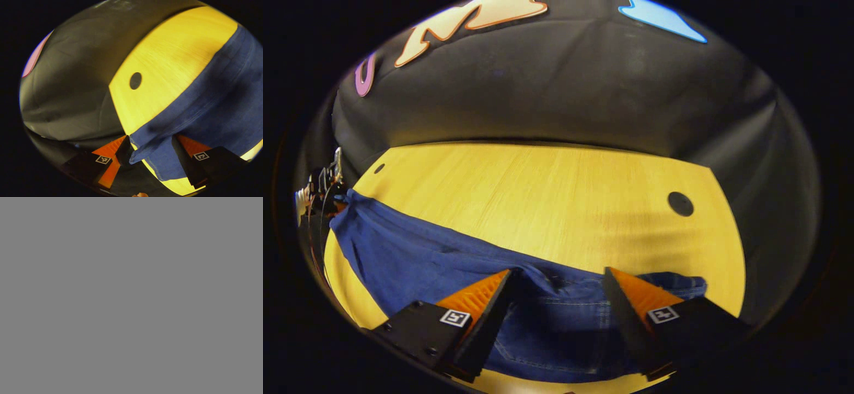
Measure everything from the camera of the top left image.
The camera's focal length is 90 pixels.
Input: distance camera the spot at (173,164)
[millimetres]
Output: ~90 millimetres
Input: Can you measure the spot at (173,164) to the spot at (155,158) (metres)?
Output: ~0.042 metres
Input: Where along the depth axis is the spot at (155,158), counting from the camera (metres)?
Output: ~0.126 metres
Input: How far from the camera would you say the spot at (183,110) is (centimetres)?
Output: ~10.1 centimetres
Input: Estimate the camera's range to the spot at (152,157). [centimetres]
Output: ~13.0 centimetres
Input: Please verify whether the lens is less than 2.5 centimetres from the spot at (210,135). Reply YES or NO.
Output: NO
